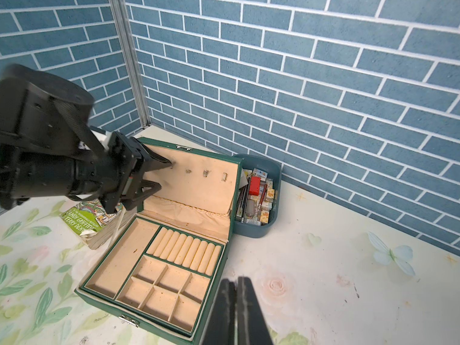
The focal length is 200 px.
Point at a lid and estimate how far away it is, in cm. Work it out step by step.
Pixel: (192, 203)
Opposite edges: (176, 226), (193, 148)
Size in the image = √((193 - 176)² + (226 - 148)²) = 80 px
Actual size ≈ 17.9 cm
Distance = focal length · actual size / size in the image = 200 · 17.9 / 80 = 44.7 cm
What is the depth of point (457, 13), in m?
0.333
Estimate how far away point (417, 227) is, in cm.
55.3
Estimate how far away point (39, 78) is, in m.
0.181
